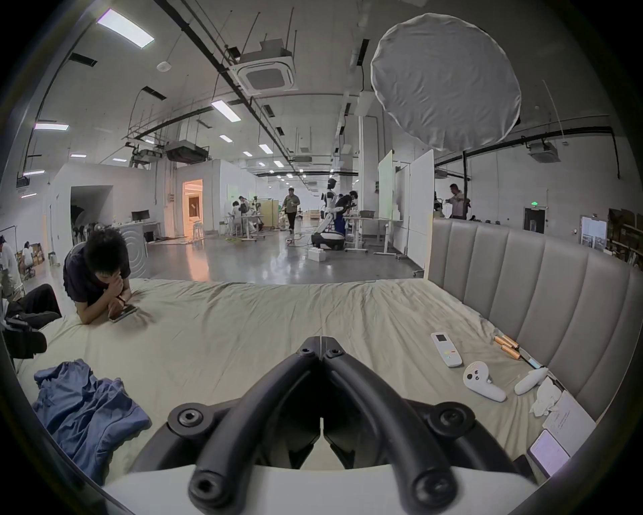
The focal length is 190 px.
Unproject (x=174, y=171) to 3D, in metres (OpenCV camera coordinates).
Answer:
(-5.836, -3.422, 5.544)

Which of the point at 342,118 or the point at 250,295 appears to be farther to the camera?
the point at 342,118

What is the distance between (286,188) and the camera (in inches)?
270.54

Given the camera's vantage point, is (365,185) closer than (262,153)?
Yes

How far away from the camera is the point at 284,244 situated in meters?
4.705

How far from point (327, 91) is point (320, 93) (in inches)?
9.52

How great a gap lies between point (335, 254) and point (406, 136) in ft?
17.057

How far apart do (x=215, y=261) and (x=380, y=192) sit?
3.858 metres

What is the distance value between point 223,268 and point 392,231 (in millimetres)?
3599

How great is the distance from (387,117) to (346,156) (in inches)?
86.65

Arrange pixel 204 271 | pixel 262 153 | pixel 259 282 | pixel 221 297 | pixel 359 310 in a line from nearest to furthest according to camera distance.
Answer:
pixel 359 310
pixel 221 297
pixel 259 282
pixel 204 271
pixel 262 153

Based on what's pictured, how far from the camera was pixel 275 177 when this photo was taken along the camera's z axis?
6789mm

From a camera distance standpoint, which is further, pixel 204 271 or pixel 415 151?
pixel 415 151

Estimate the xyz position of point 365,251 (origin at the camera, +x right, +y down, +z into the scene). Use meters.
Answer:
(0.920, -0.125, 3.910)

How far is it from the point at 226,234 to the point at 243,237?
115.9 centimetres

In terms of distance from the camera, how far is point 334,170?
264.31 inches

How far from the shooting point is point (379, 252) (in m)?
3.903

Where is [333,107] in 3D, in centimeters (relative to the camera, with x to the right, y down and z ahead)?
(40.0, -507.8, 514.0)

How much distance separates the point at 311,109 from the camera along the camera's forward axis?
5289mm

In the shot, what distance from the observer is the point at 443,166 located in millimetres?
7334

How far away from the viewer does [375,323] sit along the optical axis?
0.591m

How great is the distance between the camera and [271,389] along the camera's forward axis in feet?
0.201

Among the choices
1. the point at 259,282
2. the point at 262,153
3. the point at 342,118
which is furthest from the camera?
the point at 262,153
